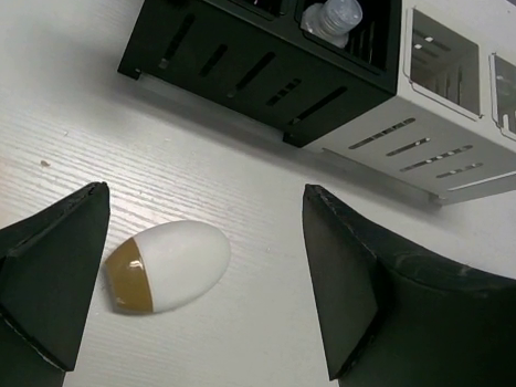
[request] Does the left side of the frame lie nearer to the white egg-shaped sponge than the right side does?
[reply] Yes
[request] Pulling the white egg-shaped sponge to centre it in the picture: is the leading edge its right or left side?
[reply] Right
